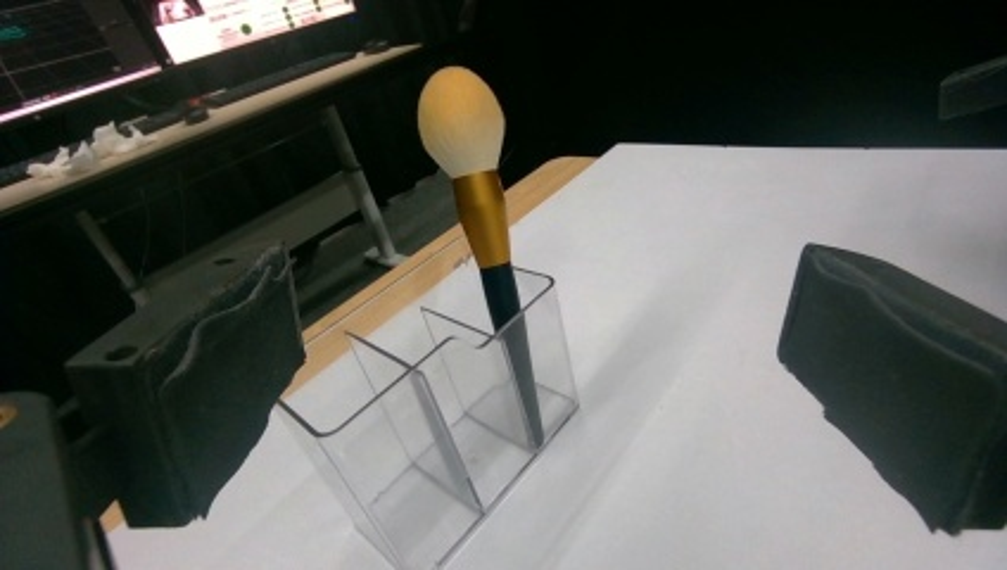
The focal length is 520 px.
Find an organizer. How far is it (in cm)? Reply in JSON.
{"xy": [407, 419], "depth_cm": 20.0}
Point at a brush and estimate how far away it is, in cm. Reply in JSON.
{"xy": [459, 112], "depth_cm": 23.1}
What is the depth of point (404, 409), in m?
0.197
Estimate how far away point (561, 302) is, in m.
0.383
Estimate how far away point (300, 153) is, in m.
1.789
